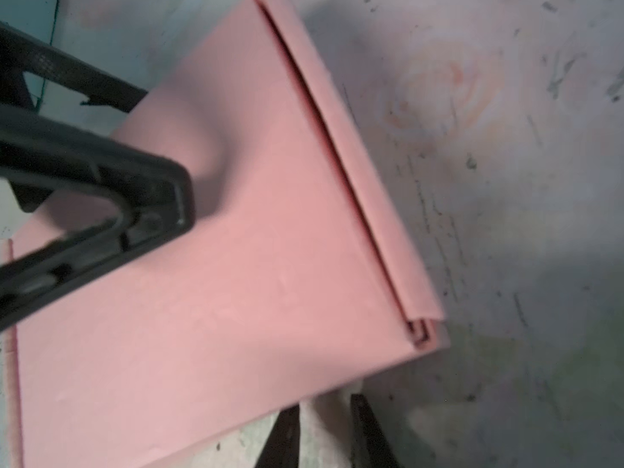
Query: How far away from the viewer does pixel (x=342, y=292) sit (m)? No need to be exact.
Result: 0.06 m
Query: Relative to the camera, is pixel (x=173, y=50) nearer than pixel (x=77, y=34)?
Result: yes
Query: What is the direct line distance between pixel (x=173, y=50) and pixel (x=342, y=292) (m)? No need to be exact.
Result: 0.18 m
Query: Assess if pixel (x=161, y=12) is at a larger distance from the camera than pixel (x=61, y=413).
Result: yes
